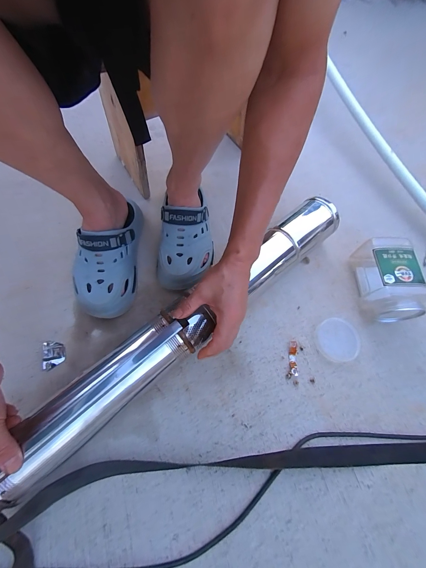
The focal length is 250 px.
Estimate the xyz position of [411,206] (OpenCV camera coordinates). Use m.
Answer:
(0.480, -0.188, 0.594)

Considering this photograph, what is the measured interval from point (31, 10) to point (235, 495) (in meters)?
0.678

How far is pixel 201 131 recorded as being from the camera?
0.279m

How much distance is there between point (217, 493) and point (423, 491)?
0.330 metres

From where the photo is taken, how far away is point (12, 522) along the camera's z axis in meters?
0.292

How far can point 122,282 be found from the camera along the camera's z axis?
0.445 m

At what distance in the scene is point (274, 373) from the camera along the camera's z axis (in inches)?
17.51

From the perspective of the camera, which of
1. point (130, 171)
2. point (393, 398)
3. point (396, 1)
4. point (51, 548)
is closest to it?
point (51, 548)

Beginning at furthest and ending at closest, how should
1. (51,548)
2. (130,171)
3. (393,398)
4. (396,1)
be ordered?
(396,1) > (130,171) > (393,398) > (51,548)

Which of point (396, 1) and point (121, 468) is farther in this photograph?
point (396, 1)

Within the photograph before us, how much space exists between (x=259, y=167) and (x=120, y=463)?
0.462m

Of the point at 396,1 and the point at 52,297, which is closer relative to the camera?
the point at 52,297

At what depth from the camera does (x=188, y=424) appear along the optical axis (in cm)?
40.4

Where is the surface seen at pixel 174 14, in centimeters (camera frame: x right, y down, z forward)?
(-2.7, -19.3, 17.5)

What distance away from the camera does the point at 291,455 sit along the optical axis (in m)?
0.395

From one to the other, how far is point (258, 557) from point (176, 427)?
0.203 m

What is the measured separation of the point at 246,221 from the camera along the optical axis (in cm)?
31.5

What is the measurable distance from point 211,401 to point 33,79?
1.546 ft

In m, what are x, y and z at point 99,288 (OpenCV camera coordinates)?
(-0.198, 0.008, 0.429)

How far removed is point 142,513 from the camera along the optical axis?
13.99 inches

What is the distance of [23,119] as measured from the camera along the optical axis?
0.243m

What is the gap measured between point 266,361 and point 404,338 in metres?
0.284

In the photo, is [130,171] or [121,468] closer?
[121,468]
